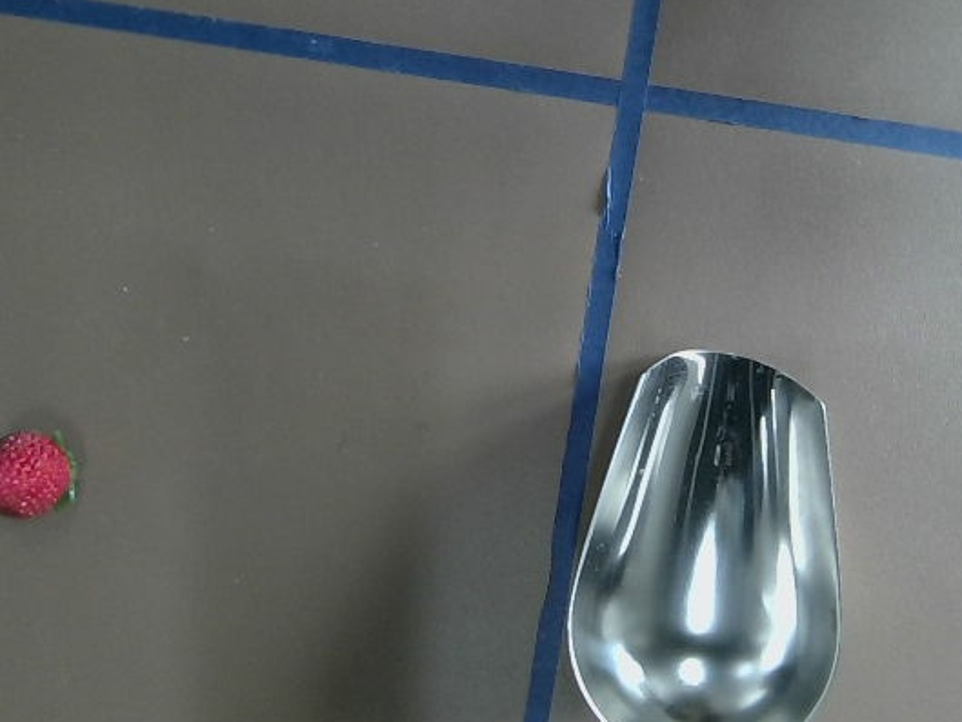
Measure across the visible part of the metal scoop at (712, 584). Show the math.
Physical span ≈ 10.1 cm
Edge pixels: (571, 584), (839, 584)
Apparent span = 839 - 571 = 268 px
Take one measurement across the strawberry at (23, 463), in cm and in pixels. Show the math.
Physical span ≈ 3.3 cm
Edge pixels: (23, 430), (23, 519)
Apparent span = 519 - 430 = 89 px
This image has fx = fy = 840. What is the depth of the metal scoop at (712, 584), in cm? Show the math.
Distance = focal length × physical span / apparent span = 840 × 10.1 / 268 = 31.7 cm
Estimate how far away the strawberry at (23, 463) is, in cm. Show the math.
Distance = focal length × physical span / apparent span = 840 × 3.3 / 89 = 31.1 cm
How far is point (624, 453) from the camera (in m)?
0.318
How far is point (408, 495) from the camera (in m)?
0.334
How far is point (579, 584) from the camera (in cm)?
31.4
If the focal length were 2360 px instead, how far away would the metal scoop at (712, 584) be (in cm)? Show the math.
Distance = focal length × physical span / apparent span = 2360 × 10.1 / 268 = 88.9 cm
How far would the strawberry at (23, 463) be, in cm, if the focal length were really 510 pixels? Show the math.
Distance = focal length × physical span / apparent span = 510 × 3.3 / 89 = 18.9 cm
